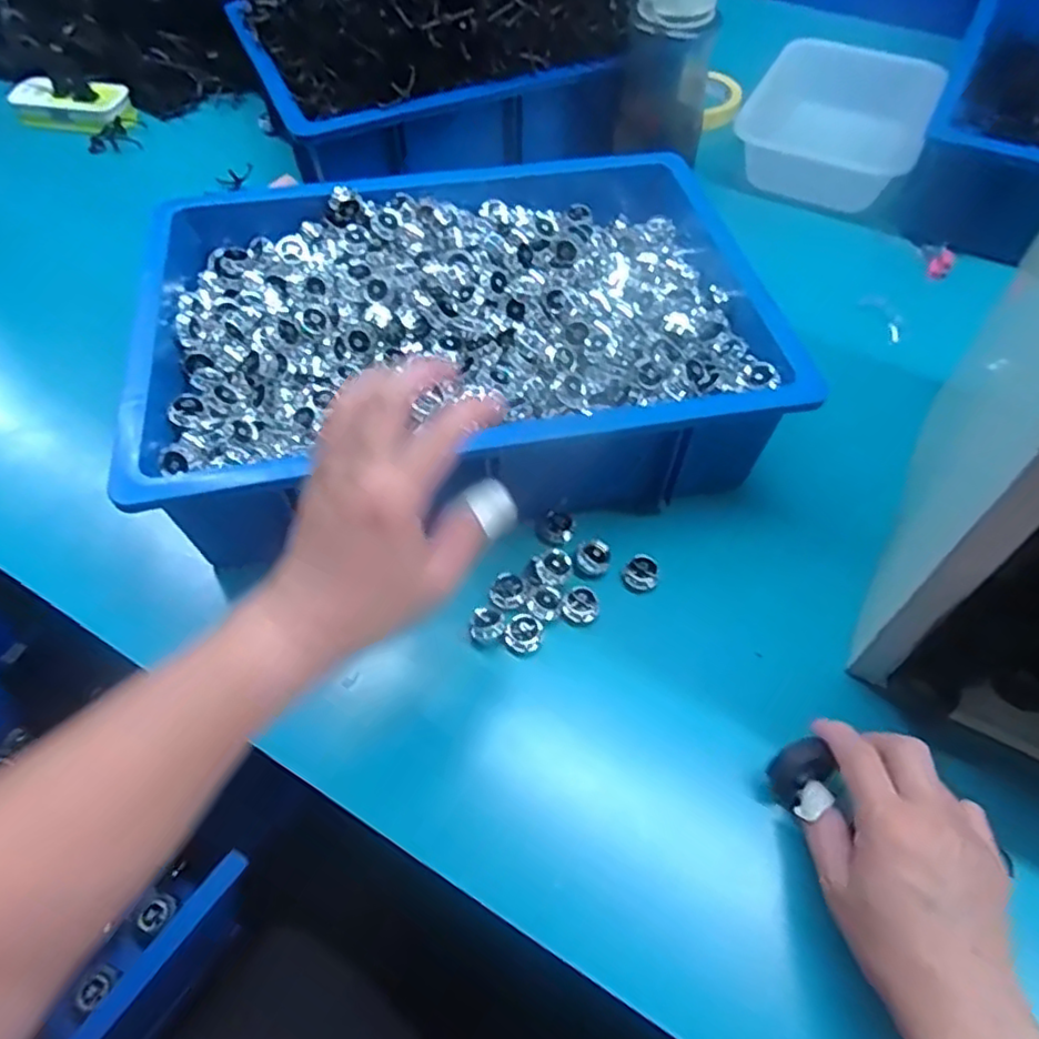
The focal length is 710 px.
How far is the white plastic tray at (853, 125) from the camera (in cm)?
83.3
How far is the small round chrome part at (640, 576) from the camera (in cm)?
48.6
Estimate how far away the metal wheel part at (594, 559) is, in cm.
48.8
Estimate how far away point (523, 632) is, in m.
0.455
